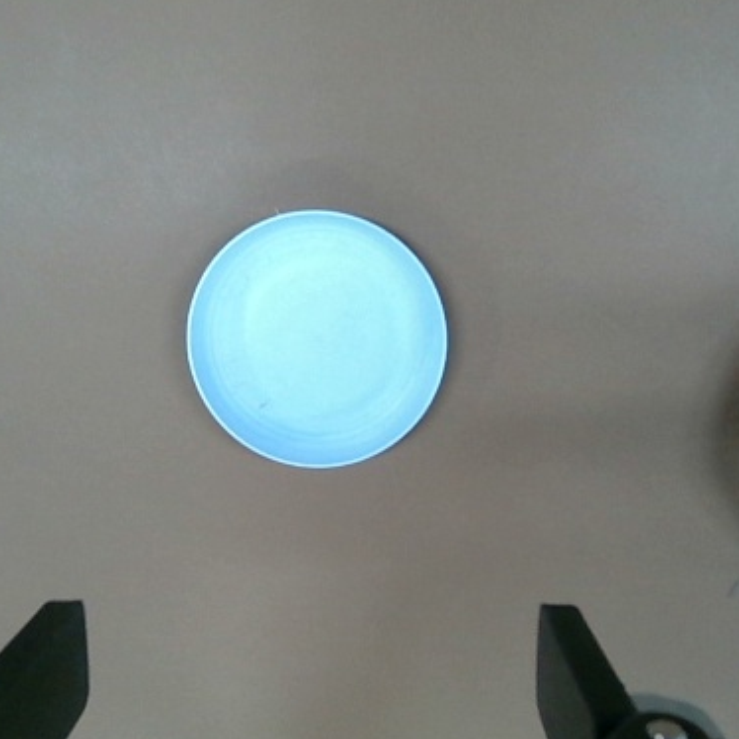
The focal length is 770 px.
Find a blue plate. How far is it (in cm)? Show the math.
Location: (317, 323)
Opposite edges: (188, 339), (445, 339)
Apparent size = 445 - 188 = 257 px
Actual size ≈ 19.8 cm
Depth = focal length × actual size / apparent size = 770 × 19.8 / 257 = 59.3 cm
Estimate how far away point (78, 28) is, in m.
0.573
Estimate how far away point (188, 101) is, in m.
0.581
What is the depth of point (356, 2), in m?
0.565
